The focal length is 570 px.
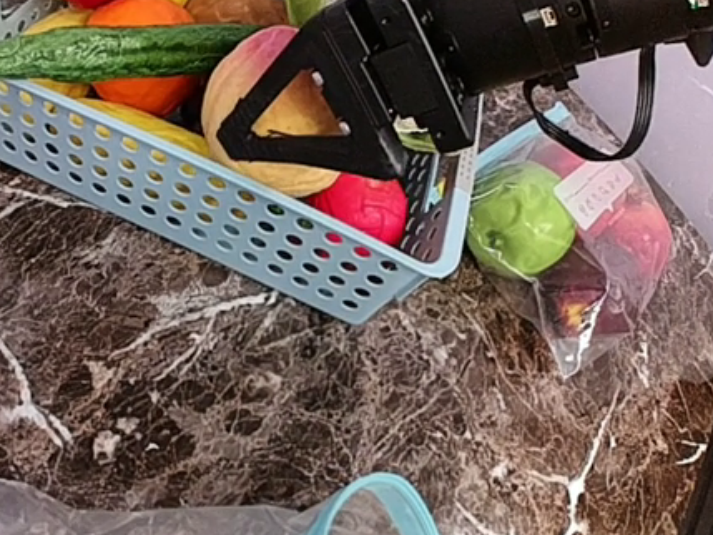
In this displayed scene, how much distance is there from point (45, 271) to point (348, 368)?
0.173 metres

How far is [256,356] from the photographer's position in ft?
0.970

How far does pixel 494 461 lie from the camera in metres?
0.326

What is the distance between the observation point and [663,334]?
467 millimetres

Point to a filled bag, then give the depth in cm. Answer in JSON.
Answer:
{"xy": [572, 238], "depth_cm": 34.9}

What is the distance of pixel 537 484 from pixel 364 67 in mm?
274

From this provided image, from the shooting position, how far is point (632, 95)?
2.052ft

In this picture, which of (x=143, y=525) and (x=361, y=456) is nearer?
(x=143, y=525)

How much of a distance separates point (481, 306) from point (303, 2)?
0.226 m

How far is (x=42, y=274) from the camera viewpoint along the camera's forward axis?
26.5cm

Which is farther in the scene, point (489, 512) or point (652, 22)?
point (489, 512)

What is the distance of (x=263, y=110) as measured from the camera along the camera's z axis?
8.49 inches

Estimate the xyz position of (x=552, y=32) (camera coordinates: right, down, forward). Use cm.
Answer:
(7.1, -8.4, 18.4)

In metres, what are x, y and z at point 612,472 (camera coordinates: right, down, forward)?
(0.186, 0.143, 0.363)

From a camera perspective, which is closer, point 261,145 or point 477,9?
point 477,9

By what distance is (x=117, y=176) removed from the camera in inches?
10.40

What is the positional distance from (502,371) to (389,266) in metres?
0.138

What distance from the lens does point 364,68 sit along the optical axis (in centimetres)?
18.4

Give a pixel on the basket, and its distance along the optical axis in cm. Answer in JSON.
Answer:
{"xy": [178, 198], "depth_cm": 26.8}
